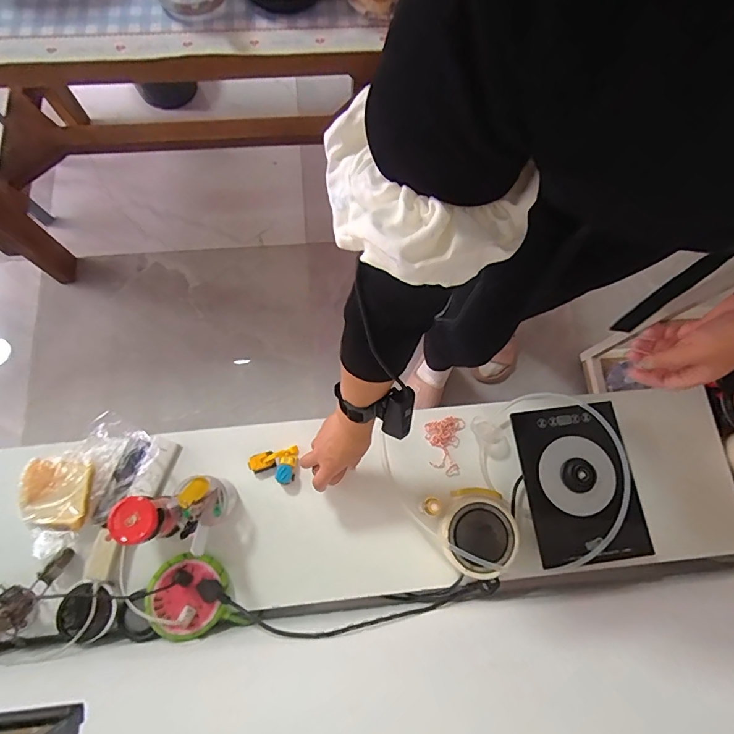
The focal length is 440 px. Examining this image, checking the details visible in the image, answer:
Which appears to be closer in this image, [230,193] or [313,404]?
[313,404]

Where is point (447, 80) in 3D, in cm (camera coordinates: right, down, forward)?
(7.2, -25.6, 39.5)

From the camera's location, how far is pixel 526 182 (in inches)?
11.24

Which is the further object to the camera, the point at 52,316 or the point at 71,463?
the point at 52,316

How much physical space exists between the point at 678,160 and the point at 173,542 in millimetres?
840

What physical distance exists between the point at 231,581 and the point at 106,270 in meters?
1.07

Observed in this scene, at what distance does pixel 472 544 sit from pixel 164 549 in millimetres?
494

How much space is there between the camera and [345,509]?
0.77 meters

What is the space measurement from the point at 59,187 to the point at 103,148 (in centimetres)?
28.1

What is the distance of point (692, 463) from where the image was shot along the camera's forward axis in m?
0.87

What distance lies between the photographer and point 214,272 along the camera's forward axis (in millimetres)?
1346

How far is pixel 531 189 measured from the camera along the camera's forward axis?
28.6cm

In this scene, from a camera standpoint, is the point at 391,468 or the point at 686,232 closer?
the point at 686,232

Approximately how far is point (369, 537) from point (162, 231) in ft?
3.80

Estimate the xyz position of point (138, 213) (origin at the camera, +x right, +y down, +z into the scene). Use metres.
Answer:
(-0.718, -0.483, 1.391)

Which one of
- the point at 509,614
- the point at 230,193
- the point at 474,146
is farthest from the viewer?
the point at 230,193

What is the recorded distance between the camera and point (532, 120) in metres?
0.44

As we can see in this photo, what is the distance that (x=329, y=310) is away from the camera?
1.31 m

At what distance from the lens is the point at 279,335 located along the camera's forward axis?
1.31 metres

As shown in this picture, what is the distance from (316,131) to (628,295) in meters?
0.98

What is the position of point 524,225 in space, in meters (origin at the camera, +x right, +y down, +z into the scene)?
(0.105, -0.095, 0.296)

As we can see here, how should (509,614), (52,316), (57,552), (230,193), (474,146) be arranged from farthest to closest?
(230,193), (52,316), (57,552), (509,614), (474,146)

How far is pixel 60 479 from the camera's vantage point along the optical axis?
2.398 ft
